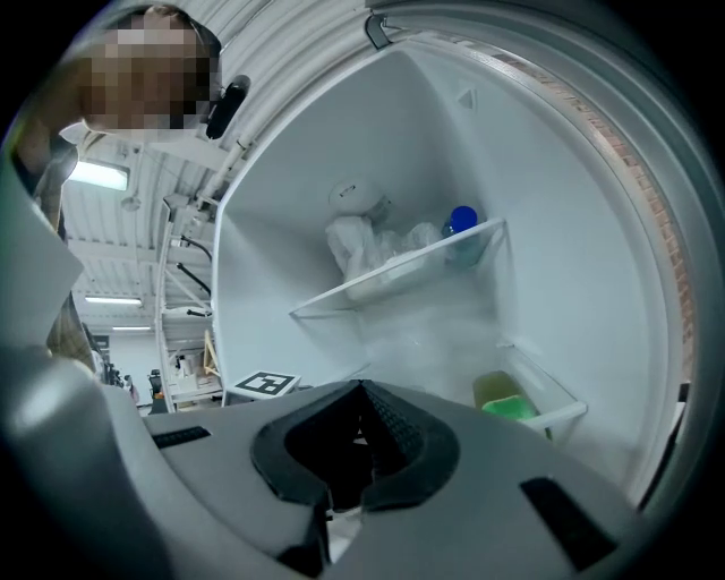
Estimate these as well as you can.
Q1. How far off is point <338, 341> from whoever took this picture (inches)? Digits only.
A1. 17.9

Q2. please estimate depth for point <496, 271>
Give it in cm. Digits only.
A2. 26.1

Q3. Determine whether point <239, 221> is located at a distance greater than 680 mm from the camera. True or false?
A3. False

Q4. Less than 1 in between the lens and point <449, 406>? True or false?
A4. False

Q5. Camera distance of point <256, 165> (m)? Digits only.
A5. 0.225

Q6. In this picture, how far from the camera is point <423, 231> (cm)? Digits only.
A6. 28.5

